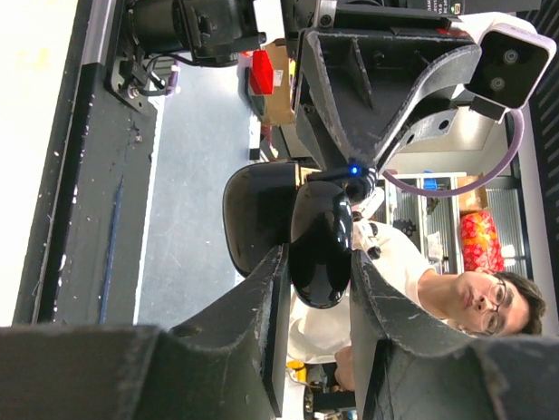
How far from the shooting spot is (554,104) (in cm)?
352.8

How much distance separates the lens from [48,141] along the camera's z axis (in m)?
0.365

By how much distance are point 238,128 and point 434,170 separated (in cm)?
389.8

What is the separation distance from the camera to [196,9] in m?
0.426

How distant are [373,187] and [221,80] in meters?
0.670

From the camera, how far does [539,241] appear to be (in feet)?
12.156

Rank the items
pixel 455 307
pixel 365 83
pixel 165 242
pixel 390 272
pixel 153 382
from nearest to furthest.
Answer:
pixel 153 382 < pixel 365 83 < pixel 165 242 < pixel 455 307 < pixel 390 272

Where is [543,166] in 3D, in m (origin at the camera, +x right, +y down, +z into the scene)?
(2.716, -0.448, 3.763)

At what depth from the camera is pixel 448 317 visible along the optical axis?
3.449 ft

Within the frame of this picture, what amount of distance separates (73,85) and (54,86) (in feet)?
0.098

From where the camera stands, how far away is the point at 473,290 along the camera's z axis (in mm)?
993

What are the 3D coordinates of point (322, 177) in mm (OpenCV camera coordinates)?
(17, -13, 152)

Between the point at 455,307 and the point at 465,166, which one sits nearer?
the point at 455,307

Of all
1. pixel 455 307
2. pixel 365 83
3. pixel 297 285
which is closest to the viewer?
pixel 297 285

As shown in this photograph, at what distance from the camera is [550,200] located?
3.650m

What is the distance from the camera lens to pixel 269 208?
144mm

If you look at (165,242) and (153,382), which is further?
(165,242)

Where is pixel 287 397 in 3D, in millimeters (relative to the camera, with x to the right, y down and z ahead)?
(24, 500, 1045)

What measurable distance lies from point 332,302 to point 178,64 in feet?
1.790

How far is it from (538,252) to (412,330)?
4.461m

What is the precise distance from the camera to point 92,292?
0.414m

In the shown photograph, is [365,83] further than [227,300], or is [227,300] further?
[365,83]

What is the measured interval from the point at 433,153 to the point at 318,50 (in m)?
4.526
